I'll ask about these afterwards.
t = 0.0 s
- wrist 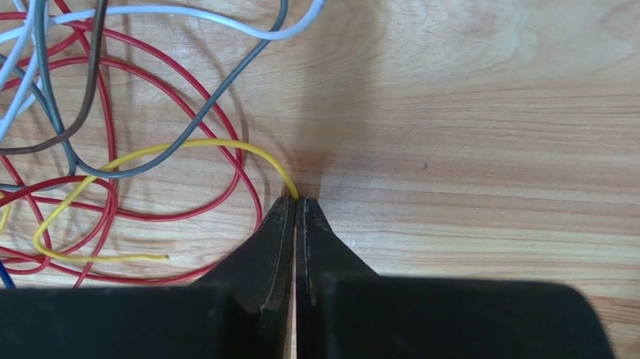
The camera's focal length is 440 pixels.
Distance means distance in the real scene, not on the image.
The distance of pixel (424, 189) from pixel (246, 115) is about 63 millimetres.
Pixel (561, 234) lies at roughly 157 millimetres from the camera.
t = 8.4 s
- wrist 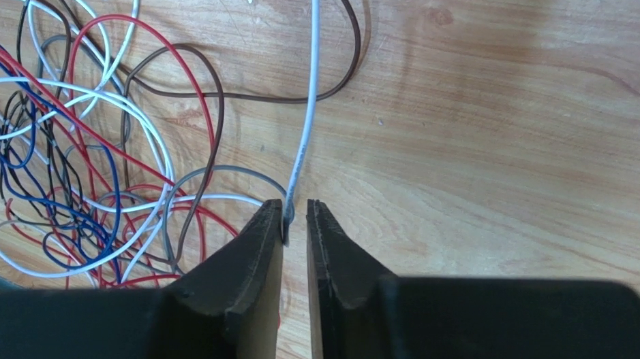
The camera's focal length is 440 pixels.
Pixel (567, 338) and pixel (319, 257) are 62 millimetres apart.
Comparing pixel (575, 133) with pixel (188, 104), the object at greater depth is pixel (188, 104).
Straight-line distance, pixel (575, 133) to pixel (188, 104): 143 millimetres.
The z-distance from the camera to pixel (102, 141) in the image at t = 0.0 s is 138 millimetres.
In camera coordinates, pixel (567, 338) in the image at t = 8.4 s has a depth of 33 millimetres.
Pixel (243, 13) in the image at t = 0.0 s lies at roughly 113 millimetres from the camera.
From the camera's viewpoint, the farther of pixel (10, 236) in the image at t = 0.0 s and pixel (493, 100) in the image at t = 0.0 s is pixel (10, 236) in the image at t = 0.0 s.
